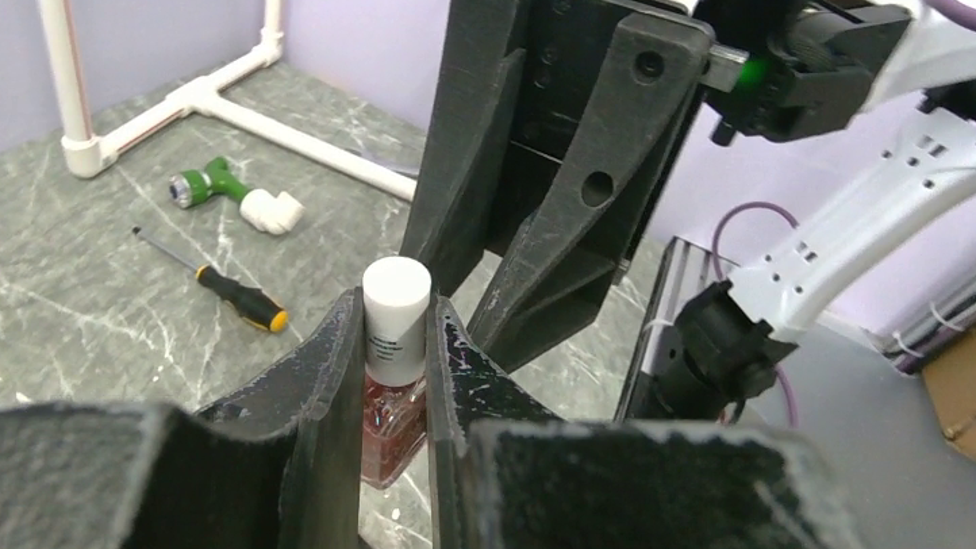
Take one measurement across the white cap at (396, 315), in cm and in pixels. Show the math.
Physical span ≈ 3.2 cm
Opposite edges: (396, 257), (396, 386)
Span in pixels = 386 - 257 = 129 px
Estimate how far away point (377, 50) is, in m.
0.864
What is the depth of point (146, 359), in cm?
49.7
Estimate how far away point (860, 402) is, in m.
0.647
